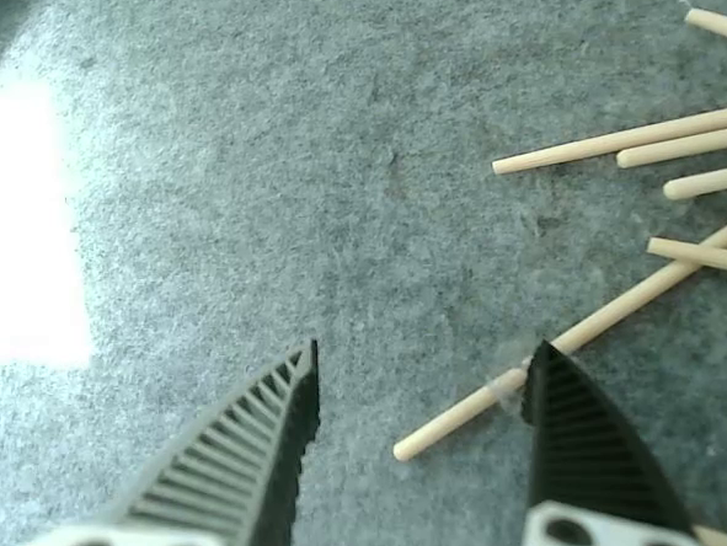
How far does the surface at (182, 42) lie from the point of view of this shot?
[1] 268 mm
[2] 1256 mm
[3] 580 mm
[1]
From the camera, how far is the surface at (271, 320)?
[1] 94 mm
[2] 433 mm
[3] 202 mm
[3]
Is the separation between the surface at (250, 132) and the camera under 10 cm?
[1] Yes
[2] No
[2]
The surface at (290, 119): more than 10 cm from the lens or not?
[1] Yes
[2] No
[1]
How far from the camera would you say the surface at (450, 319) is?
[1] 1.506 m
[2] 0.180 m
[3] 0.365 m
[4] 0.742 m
[2]
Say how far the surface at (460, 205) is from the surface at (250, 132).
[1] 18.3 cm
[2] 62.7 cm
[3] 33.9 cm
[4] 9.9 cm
[4]
